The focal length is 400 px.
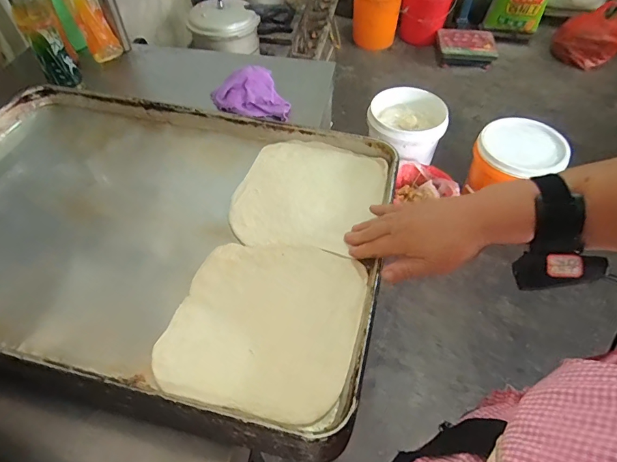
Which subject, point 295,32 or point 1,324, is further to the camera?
point 295,32

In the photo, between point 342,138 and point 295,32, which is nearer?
point 342,138

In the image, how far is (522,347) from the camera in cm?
139.3

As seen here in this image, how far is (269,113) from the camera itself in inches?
33.49

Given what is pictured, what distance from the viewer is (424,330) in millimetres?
1386

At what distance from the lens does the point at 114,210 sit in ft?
1.756

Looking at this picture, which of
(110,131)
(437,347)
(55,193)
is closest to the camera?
(55,193)

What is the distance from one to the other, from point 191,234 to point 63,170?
23.4 cm

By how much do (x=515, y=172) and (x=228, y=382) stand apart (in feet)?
4.418

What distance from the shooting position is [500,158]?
1432 millimetres

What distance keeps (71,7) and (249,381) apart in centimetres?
96.4

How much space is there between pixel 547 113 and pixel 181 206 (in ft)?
8.103

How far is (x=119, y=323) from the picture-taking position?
42.7cm

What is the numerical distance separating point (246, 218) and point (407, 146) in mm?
1175

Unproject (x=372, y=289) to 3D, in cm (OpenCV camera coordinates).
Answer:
(6.8, 6.2, 42.6)

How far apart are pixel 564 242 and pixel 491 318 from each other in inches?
47.89

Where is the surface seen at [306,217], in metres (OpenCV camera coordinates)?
(-0.003, -0.017, 0.516)

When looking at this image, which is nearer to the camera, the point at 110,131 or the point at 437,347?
the point at 110,131

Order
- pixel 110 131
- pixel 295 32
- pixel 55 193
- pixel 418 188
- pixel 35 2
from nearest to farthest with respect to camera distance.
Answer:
pixel 55 193, pixel 110 131, pixel 35 2, pixel 418 188, pixel 295 32

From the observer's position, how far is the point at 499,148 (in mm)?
1448

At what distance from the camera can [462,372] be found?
1.291 m

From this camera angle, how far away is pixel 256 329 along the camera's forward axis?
0.422 m

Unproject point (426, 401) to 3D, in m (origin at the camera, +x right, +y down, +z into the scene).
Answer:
(0.364, 0.528, 1.244)
